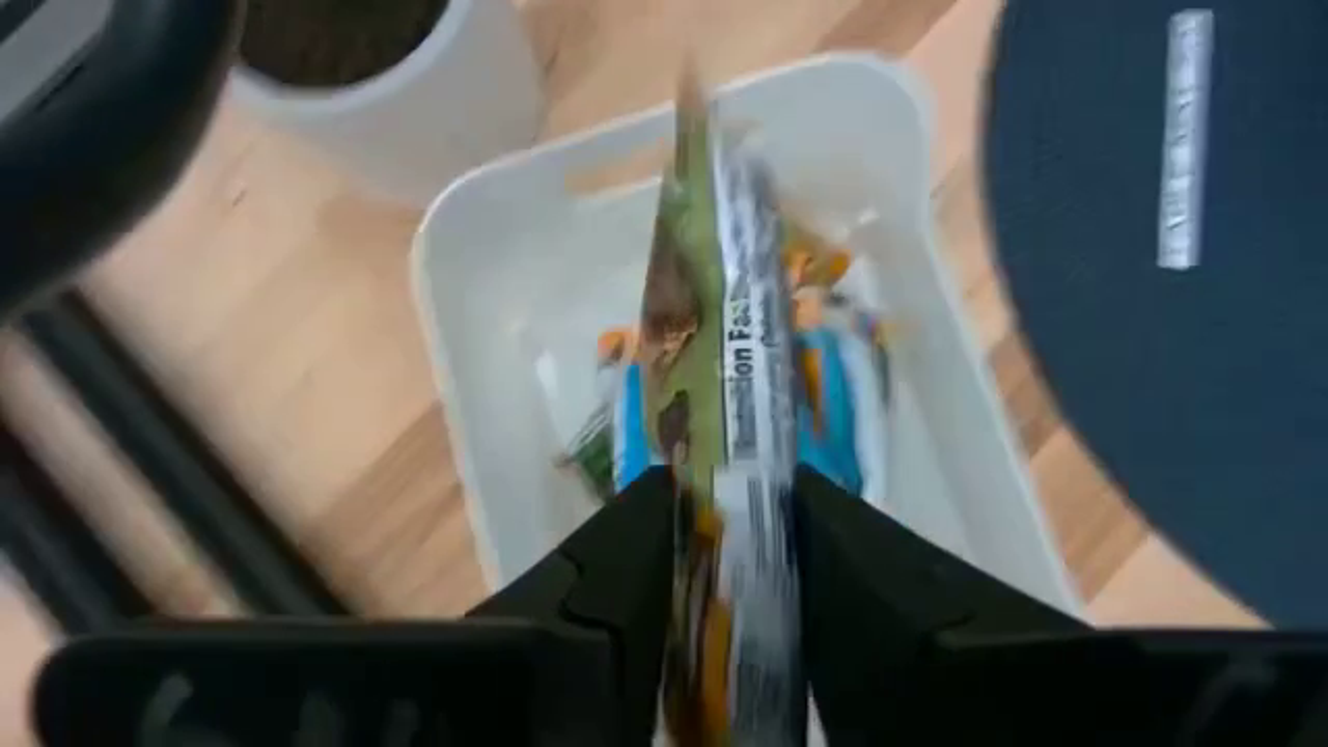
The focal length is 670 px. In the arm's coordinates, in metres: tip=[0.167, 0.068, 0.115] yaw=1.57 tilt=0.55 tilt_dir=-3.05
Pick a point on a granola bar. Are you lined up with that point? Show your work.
Granola bar: at (731, 353)
Where the gripper would land: (731, 497)
Gap right in the picture ≈ 0.000 m
Gap up in the picture ≈ 0.019 m
Picture right, in the arm's axes = (cos(yaw), sin(yaw)) = (cos(1.57), sin(1.57)) = (0.001, 1.000)
Picture up, in the arm's axes = (-sin(yaw), cos(yaw)) = (-1.000, 0.001)
Move = gap right × picture right + gap up × picture up = 0.000 × (0.001, 1.000) + 0.019 × (-1.000, 0.001) = (-0.019, 0.000) m
Goal = tip + move = (0.167, 0.068) + (-0.019, 0.000) = (0.148, 0.068) m
Distance to move = √((-0.019)² + 0.000²) = 0.019 m
Lined up (within 0.02 m)? 0.019 < 0.02, so yes
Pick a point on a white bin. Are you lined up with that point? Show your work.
White bin: at (501, 231)
Where the gripper would land: (731, 497)
Gap right in the picture ≈ -0.065 m
Gap up in the picture ≈ 0.081 m
Picture right, in the arm's axes = (cos(yaw), sin(yaw)) = (cos(1.57), sin(1.57)) = (0.001, 1.000)
Picture up, in the arm's axes = (-sin(yaw), cos(yaw)) = (-1.000, 0.001)
Move = gap right × picture right + gap up × picture up = -0.065 × (0.001, 1.000) + 0.081 × (-1.000, 0.001) = (-0.081, -0.065) m
Goal = tip + move = (0.167, 0.068) + (-0.081, -0.065) = (0.086, 0.003) m
Distance to move = √((-0.081)² + (-0.065)²) = 0.104 m
Lined up (within 0.02 m)? 0.104 ≥ 0.02, so no
